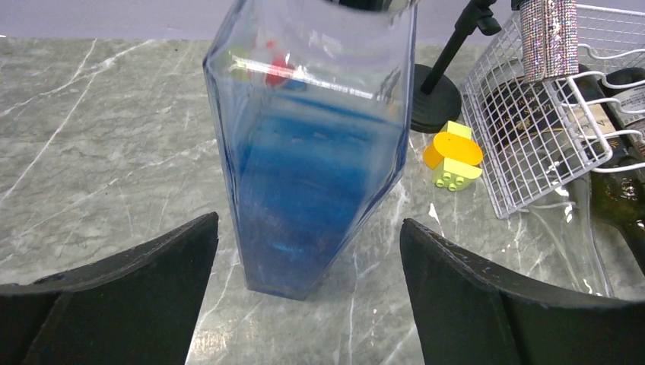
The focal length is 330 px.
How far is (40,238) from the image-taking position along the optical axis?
0.993 ft

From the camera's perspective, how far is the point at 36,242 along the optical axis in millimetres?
301

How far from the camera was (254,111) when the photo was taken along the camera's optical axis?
0.085 metres

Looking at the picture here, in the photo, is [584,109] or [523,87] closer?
[584,109]

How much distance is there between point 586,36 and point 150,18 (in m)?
0.546

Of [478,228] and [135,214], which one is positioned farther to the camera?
[478,228]

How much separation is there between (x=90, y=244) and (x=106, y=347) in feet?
0.959

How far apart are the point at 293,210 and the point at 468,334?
2.88 inches

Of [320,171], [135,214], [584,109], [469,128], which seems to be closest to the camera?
[320,171]

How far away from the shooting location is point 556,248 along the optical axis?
1.281 feet

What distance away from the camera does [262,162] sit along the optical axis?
104 mm

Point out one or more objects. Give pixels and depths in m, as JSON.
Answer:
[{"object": "toy bricks", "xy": [453, 156], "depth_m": 0.388}, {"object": "wine rack", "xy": [532, 129], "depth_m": 0.352}, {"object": "blue bottle", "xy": [312, 152], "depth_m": 0.096}]

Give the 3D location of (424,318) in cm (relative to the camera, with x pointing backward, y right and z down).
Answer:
(-11.5, 3.6, 4.8)

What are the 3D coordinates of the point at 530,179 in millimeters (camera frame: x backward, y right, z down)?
(-355, 227, -5)

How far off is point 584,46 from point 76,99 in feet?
1.972

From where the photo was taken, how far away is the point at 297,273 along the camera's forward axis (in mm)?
219

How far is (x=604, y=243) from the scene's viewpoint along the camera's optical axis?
40.5cm

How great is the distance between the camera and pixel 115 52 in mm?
417
